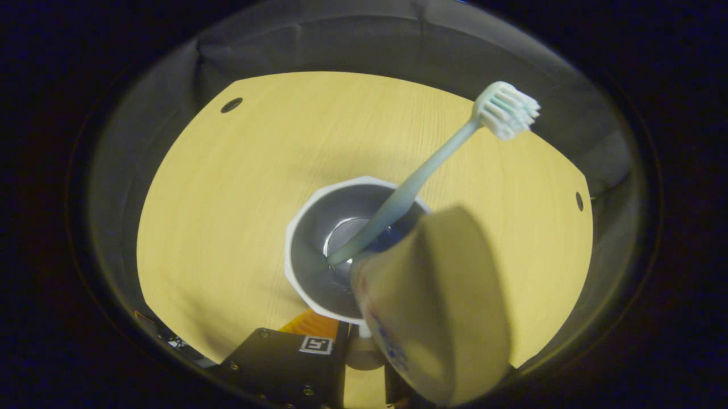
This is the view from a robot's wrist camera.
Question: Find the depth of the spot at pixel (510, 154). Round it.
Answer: 22 centimeters.

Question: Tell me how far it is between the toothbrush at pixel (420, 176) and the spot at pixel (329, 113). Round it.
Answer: 22 centimeters.

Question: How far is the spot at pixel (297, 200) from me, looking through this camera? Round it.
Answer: 19 centimeters.

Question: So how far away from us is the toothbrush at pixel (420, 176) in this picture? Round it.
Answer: 8 centimeters.

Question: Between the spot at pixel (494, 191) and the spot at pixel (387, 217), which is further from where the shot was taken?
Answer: The spot at pixel (494, 191).

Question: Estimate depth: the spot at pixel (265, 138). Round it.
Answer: 21 centimeters.

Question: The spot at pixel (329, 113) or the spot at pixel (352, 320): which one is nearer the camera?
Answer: The spot at pixel (352, 320).

